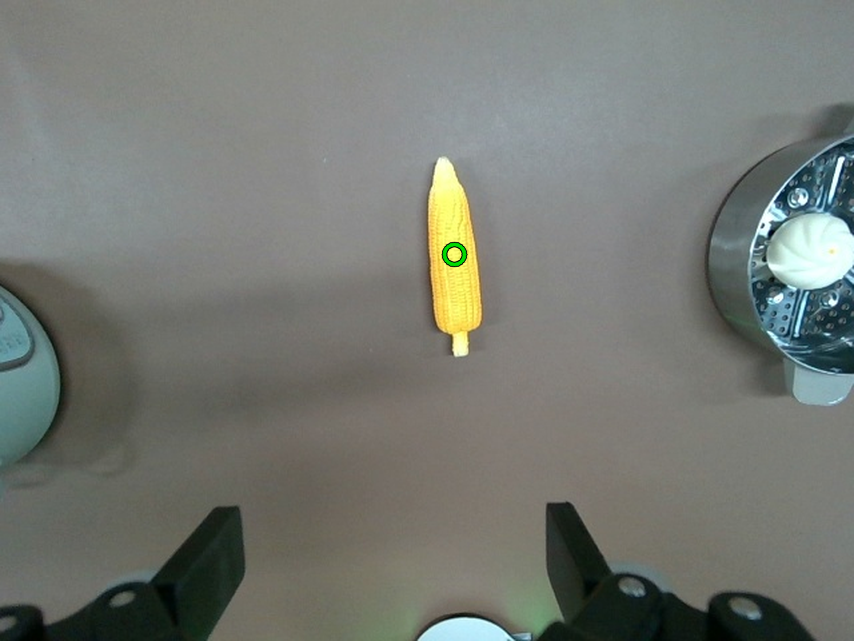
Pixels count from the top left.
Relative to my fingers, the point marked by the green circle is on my right.
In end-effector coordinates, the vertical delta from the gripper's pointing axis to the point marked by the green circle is 9 cm up.
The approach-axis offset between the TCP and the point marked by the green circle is 38 cm.
